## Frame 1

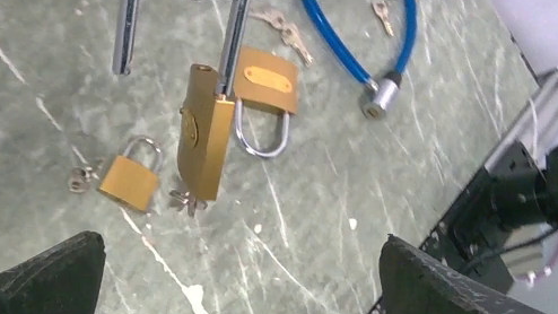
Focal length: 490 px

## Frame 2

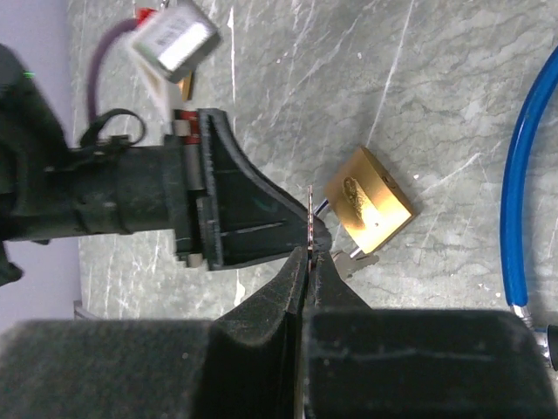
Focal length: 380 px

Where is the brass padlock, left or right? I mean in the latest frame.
Right
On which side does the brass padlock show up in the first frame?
Left
